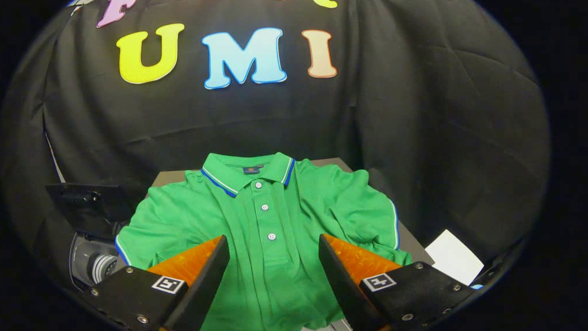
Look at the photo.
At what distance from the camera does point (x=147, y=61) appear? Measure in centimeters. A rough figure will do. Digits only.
49
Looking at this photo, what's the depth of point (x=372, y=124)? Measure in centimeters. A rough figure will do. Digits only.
88
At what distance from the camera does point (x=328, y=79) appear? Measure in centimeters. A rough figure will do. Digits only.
83
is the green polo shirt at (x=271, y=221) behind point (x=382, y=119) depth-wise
No
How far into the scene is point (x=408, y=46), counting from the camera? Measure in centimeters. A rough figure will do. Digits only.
61
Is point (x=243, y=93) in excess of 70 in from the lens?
No
